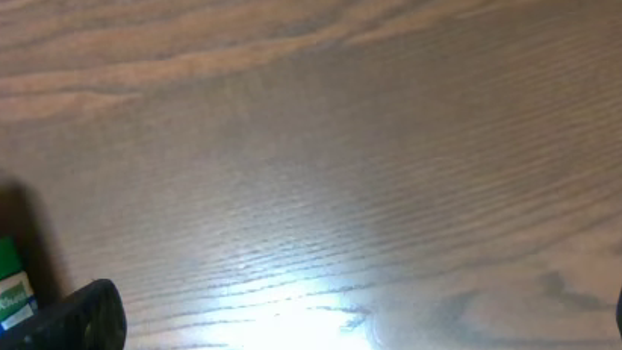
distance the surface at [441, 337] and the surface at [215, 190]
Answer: About 18.3 cm
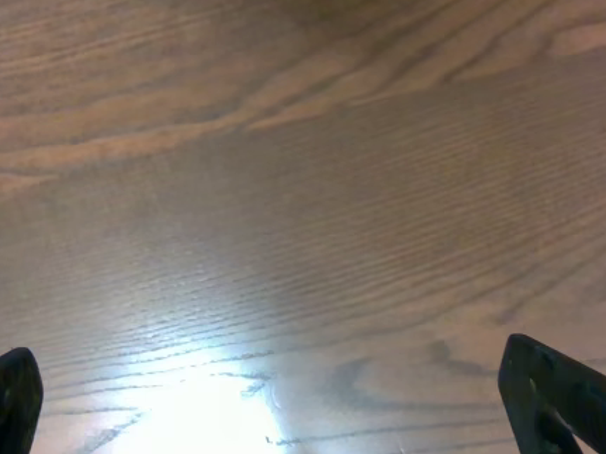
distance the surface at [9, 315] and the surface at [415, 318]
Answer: About 29.8 cm
